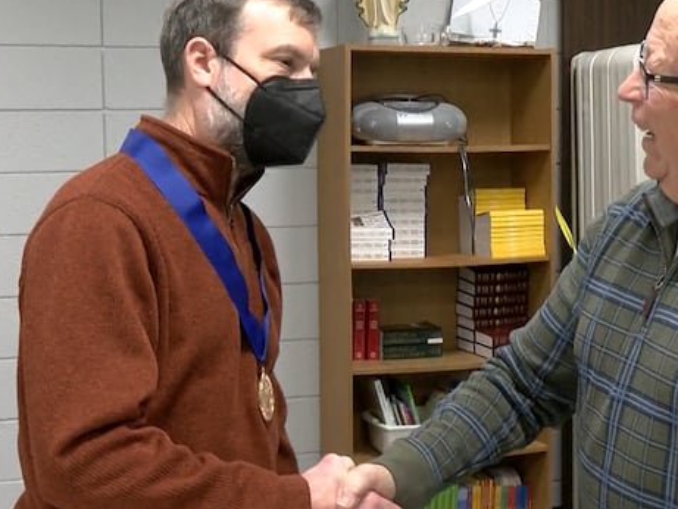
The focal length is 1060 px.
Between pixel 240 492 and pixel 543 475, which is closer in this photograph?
pixel 240 492

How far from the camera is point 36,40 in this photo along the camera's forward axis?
3.54 m

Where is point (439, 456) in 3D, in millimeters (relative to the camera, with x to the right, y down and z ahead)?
(182, 367, 1913)

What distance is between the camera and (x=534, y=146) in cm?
383

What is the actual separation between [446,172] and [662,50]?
8.26ft

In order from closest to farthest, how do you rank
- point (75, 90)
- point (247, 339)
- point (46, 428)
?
point (46, 428) → point (247, 339) → point (75, 90)

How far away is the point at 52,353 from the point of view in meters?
1.49

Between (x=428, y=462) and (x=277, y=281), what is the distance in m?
0.45

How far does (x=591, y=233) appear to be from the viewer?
1.81 m

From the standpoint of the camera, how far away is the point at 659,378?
152cm

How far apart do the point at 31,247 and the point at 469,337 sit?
8.60ft

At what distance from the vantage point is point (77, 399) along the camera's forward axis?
1473mm

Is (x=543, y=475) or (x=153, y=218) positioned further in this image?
(x=543, y=475)

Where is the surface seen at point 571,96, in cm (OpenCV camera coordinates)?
(90, -61, 408)

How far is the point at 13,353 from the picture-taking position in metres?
3.63

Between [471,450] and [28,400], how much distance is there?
80 cm

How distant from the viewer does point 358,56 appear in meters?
3.88

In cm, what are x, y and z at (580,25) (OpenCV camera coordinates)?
(93, -88, 410)

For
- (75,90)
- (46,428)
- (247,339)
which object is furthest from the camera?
(75,90)

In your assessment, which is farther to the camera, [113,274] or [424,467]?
[424,467]

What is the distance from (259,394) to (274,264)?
1.09 ft

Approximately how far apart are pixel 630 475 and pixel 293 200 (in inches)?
95.6

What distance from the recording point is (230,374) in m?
1.68
